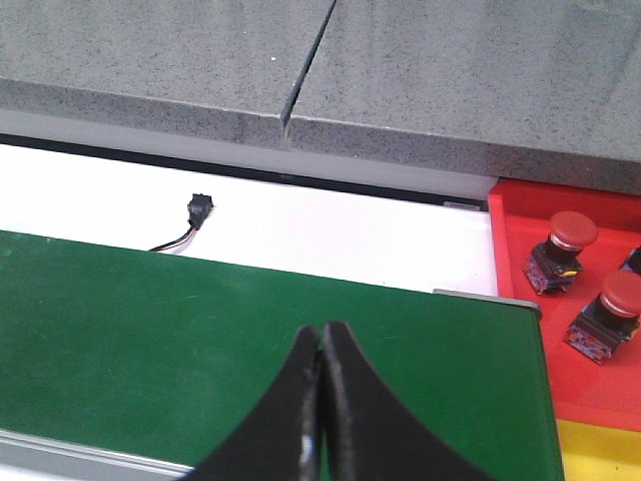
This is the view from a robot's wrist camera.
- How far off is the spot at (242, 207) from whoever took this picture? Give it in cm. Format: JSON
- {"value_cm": 52.6}
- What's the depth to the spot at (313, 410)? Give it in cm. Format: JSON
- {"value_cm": 8.0}
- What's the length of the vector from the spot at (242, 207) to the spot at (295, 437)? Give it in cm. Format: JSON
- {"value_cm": 46.6}
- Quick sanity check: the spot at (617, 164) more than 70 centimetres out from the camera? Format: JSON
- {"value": false}
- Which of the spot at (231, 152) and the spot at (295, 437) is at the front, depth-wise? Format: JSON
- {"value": "spot at (295, 437)"}
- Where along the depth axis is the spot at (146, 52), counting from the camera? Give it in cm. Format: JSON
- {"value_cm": 55.6}
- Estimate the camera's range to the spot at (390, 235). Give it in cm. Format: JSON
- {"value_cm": 50.4}
